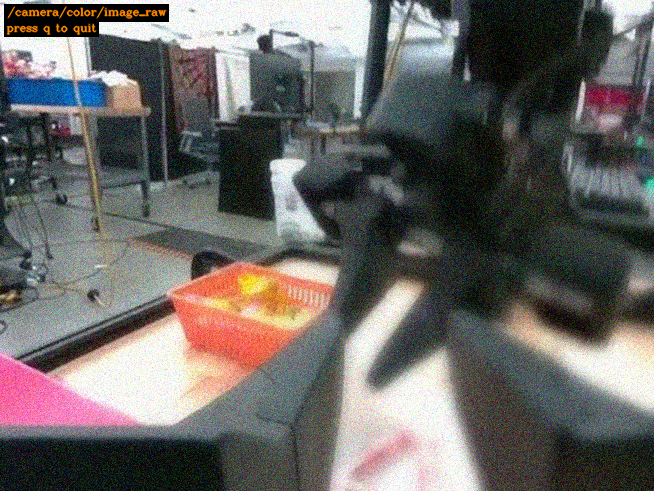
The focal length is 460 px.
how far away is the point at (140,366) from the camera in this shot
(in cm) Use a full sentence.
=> Looking through the camera, the point at (140,366) is about 44 centimeters away.
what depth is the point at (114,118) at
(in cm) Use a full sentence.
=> From where the picture was taken, the point at (114,118) is about 423 centimeters away.
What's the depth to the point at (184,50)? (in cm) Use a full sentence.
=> From where the picture was taken, the point at (184,50) is about 509 centimeters away.
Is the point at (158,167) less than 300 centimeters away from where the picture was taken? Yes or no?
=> no
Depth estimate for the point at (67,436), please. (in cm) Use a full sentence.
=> Looking through the camera, the point at (67,436) is about 4 centimeters away.
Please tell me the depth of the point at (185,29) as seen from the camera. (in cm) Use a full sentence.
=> Along the camera's viewing axis, the point at (185,29) is 513 centimeters out.
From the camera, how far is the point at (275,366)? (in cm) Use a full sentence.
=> As far as I can tell, the point at (275,366) is 8 centimeters from the camera.
